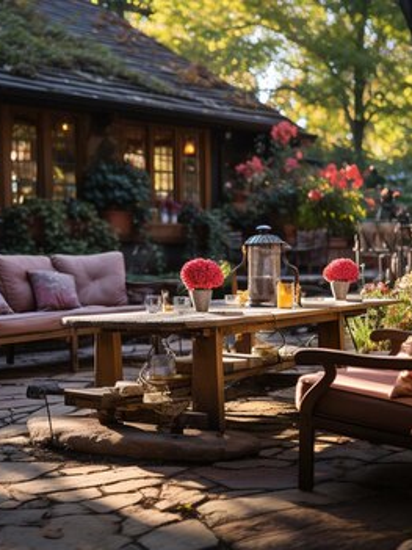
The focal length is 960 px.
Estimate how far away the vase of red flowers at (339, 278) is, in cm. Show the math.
Edge pixels: (341, 257), (341, 300)
Actual size ≈ 34.2 cm
Size in pixels = 300 - 257 = 43 px
Depth = focal length · actual size / size in pixels = 960 · 34.2 / 43 = 763.5 cm
